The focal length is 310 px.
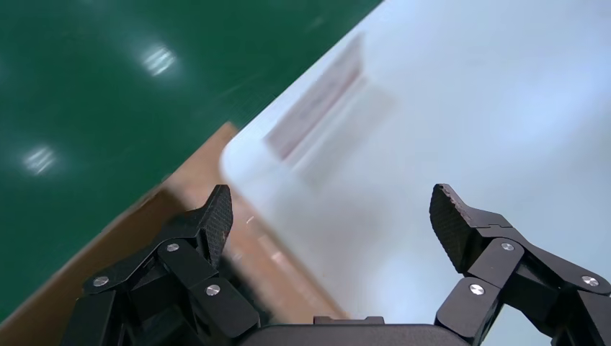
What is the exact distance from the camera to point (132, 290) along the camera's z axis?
9.4 cm

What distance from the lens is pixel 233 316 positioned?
0.079 metres

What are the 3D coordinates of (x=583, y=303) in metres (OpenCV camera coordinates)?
(0.074, 0.034, 0.084)

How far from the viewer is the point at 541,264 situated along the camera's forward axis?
0.100m

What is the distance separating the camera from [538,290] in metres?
0.097

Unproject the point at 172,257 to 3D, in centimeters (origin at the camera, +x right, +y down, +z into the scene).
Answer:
(-4.3, 2.6, 10.1)

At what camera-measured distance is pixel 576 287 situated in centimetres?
9.0

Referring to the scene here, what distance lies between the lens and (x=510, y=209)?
1.265ft

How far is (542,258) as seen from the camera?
3.99 inches

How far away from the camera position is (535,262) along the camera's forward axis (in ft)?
0.333

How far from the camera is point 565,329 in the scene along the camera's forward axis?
9.2 centimetres

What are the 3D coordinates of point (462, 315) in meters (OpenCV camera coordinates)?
(0.039, 0.034, 0.077)
